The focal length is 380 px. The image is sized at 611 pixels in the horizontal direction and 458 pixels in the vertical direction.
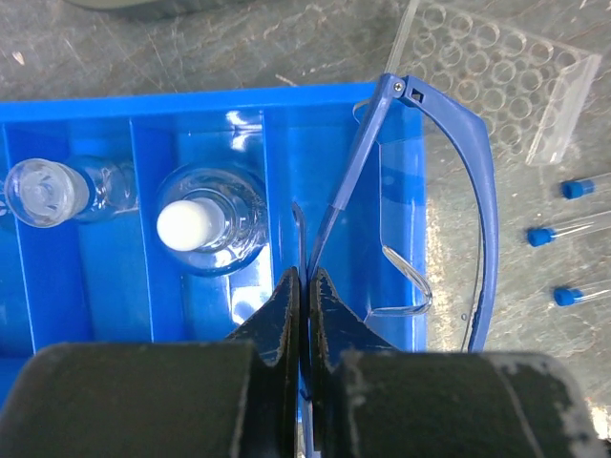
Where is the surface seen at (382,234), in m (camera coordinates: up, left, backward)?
(-0.003, -0.050, -0.262)

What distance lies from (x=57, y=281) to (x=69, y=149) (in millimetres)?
101

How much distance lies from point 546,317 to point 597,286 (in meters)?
0.047

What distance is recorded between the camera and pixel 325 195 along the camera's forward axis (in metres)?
0.289

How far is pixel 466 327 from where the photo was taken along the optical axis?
305mm

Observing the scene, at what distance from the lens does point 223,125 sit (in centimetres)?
26.0

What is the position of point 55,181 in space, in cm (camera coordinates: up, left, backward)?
(2.7, 14.0, -20.3)

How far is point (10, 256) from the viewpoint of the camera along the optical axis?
11.88 inches

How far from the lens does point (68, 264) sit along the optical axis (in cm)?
28.6

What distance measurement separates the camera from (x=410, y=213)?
0.212 meters

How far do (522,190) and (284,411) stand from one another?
295mm

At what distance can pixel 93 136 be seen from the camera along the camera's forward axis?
0.894ft

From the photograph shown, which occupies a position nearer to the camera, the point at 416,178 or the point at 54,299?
the point at 416,178

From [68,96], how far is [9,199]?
126 mm

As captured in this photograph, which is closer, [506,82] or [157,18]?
[506,82]

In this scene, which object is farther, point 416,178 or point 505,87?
point 505,87

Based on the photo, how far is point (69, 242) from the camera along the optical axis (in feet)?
0.946

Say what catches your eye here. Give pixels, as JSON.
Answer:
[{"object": "blue goggles", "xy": [480, 176]}]
